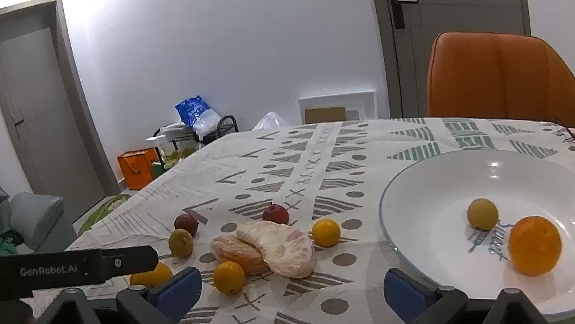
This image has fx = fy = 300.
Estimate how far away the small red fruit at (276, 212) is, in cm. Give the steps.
Physical span ~ 2.5 cm
Opposite edges: (264, 210), (289, 216)
Span in the image = sqrt((289 - 264)**2 + (216 - 210)**2) = 26 px
Depth = focal length * physical span / span in the image = 300 * 2.5 / 26 = 28.8 cm
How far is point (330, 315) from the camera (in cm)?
19.5
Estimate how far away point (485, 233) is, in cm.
21.7
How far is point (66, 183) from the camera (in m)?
2.185
